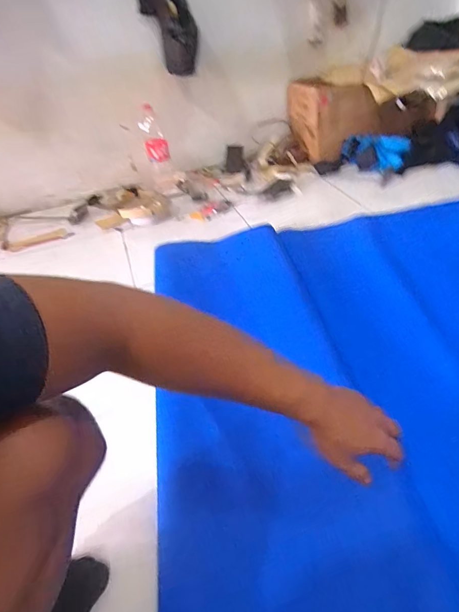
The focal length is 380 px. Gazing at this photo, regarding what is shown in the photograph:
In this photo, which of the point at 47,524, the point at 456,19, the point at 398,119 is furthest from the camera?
the point at 456,19

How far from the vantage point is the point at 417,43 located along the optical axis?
170.3 centimetres

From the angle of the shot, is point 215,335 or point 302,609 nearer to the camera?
point 215,335

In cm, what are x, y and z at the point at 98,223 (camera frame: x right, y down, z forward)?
(-45.4, -29.7, 145.8)

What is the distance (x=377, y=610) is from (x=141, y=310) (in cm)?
81.4

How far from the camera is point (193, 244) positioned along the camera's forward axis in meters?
1.173

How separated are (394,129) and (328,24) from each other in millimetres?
569

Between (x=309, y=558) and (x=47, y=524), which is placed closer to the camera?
(x=47, y=524)

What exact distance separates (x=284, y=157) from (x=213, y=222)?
469 millimetres

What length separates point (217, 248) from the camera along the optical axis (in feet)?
3.866

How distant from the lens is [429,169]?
1352 mm

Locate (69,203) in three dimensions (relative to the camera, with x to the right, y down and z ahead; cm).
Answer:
(-62.2, -40.9, 164.7)

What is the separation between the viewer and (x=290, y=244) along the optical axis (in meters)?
1.175

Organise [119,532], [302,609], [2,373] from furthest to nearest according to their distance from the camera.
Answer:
[302,609] > [119,532] > [2,373]

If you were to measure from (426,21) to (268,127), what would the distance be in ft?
2.971

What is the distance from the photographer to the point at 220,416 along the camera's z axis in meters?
0.698

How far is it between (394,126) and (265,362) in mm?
1555

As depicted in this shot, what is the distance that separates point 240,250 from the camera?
117.4 cm

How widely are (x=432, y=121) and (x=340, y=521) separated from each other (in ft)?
4.967

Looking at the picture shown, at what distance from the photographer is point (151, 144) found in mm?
1518

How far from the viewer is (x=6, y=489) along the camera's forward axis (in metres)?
0.270

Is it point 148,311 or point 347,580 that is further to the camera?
point 347,580

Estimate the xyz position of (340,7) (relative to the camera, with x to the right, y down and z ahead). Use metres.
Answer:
(0.470, -1.226, 1.542)
